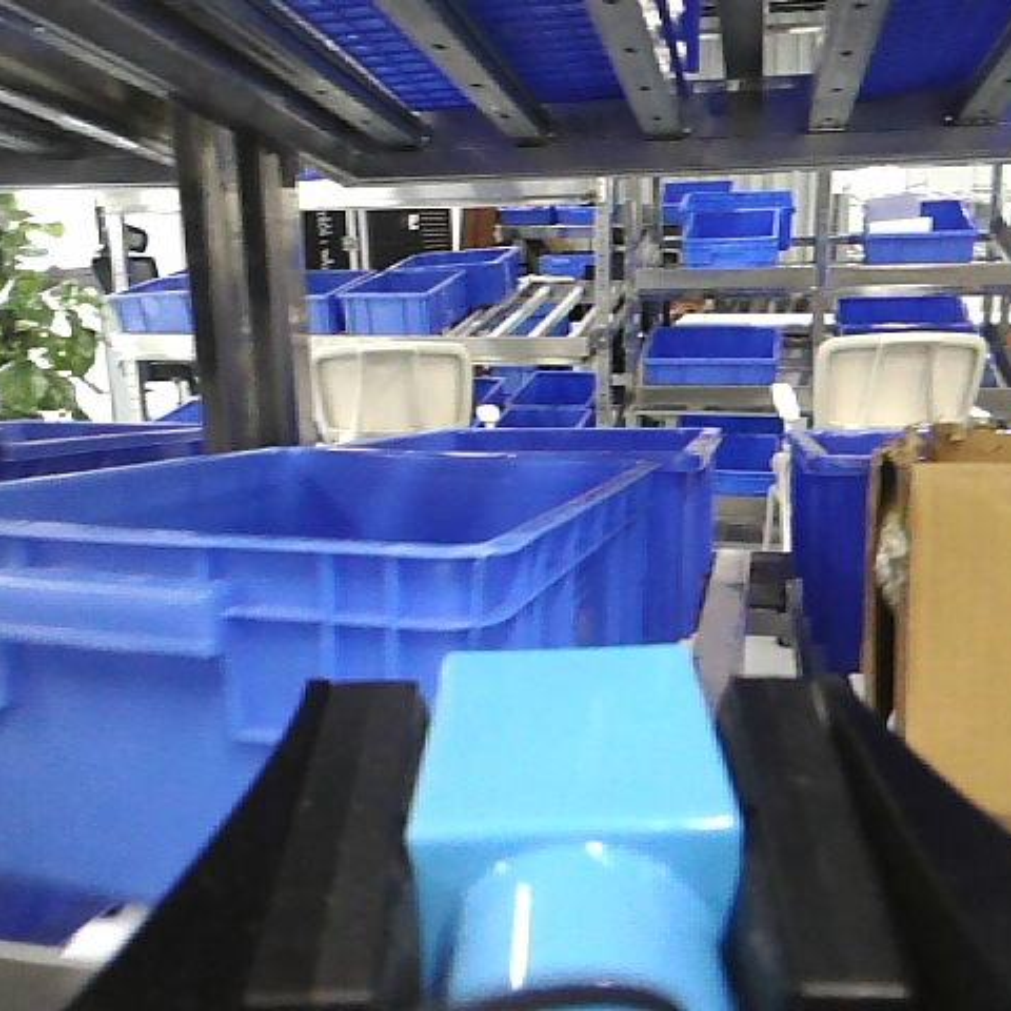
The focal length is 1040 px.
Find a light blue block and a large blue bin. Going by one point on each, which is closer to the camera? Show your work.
Light blue block: at (576, 833), depth: about 8.7 cm
Large blue bin: at (668, 584), depth: about 88.3 cm
Comparison: 8.7 < 88.3
Answer: light blue block
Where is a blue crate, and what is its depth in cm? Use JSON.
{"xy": [116, 630], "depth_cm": 42.0}
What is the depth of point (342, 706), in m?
0.10
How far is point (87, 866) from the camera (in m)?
0.44
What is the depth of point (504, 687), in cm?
10.7
